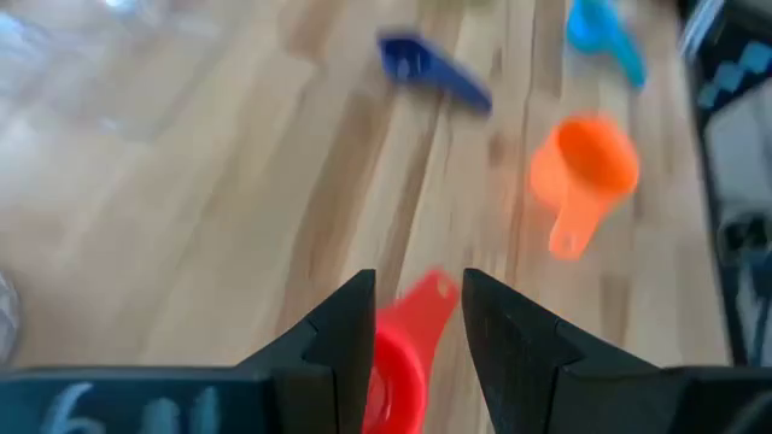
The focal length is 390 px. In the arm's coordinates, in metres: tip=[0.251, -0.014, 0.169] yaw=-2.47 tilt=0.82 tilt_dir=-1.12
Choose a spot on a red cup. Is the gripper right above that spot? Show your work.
Red cup: pixel (398, 351)
Spot straight below the gripper: (345, 360)
Offset right in the picture ~ 0.028 m
Offset up in the picture ~ 0.001 m
Picture right, in the arm's axes = (cos(yaw), sin(yaw)) = (cos(-2.47), sin(-2.47)) = (-0.783, -0.622)
Picture up, in the arm's axes = (-sin(yaw), cos(yaw)) = (0.622, -0.783)
Move = offset right * picture right + offset up * picture up = 0.028 * (-0.783, -0.622) + 0.001 * (0.622, -0.783) = (-0.021, -0.018) m
New position = tip + move = (0.251, -0.014) + (-0.021, -0.018) = (0.230, -0.032) m
Distance to move = sqrt((-0.021)**2 + (-0.018)**2) = 0.028 m
Lined up (within 0.02 m)? 0.028 >= 0.02, so no
